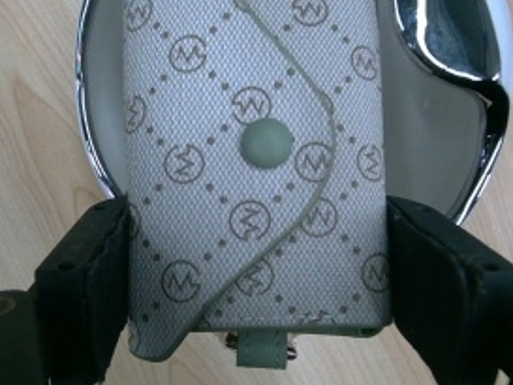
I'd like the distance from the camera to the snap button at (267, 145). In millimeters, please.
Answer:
84 mm from the camera.
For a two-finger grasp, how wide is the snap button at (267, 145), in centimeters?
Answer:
About 1.0 cm.
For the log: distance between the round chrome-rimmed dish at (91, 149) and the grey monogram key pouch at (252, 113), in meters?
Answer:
It comes to 0.063 m.
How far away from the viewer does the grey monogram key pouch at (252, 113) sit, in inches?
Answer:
Roughly 3.4 in from the viewpoint.
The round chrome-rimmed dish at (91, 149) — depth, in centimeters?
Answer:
Its depth is about 12.7 cm.
